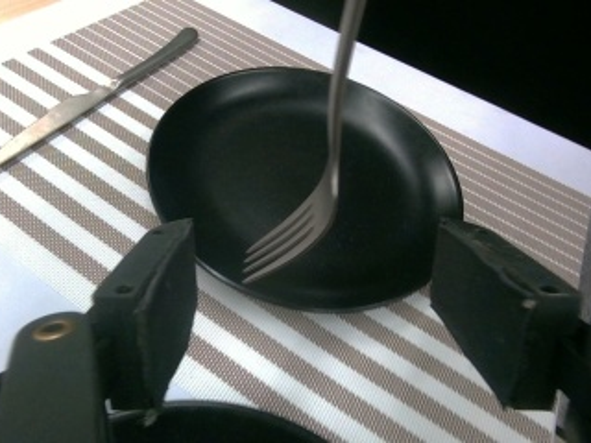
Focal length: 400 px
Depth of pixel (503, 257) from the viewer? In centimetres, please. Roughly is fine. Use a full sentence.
Pixel (503, 257) sits 8 cm from the camera.
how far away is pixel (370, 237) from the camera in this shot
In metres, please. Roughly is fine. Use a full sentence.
The estimated depth of pixel (370, 237) from the camera is 0.27 m.
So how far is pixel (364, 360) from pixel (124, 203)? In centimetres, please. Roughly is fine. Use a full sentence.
Pixel (364, 360) and pixel (124, 203) are 18 cm apart.
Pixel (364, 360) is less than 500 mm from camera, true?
yes
